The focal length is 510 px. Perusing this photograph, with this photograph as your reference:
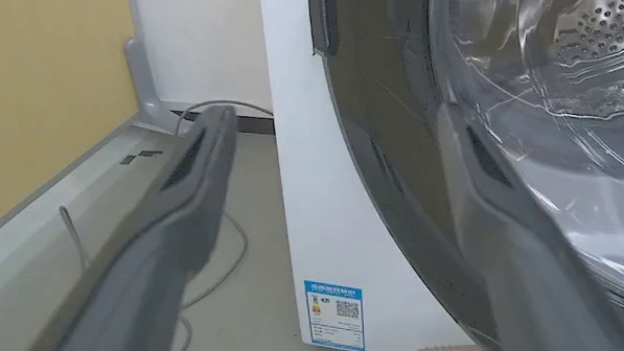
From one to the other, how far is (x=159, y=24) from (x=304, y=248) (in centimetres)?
73.3

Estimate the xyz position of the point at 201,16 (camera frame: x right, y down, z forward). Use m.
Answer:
(-0.238, -0.337, 1.066)

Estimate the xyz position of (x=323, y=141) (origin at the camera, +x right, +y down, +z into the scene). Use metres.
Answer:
(0.010, -0.032, 0.498)

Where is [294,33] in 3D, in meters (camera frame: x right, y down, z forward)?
(-0.017, -0.123, 0.439)

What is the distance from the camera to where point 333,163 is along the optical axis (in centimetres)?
51.1

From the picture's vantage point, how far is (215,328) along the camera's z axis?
30.55 inches

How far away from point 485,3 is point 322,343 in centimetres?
46.9

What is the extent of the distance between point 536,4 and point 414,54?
11.6cm

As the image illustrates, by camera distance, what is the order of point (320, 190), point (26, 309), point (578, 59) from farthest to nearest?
point (26, 309), point (320, 190), point (578, 59)

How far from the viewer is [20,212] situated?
0.94 meters

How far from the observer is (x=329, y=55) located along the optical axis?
0.41m

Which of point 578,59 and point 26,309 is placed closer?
point 578,59

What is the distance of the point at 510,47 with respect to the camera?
1.405 feet

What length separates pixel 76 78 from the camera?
982mm

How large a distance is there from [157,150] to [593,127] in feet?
3.17

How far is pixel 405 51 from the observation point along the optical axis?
40.1 cm

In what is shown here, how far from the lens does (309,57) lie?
448 millimetres

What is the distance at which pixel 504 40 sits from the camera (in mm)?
425

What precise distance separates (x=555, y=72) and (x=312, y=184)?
0.26 m

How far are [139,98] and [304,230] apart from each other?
72.9cm

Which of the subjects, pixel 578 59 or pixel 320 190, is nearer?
pixel 578 59

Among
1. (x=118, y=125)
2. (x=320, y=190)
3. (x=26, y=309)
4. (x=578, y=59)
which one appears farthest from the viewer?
(x=118, y=125)

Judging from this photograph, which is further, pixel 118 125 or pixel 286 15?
pixel 118 125
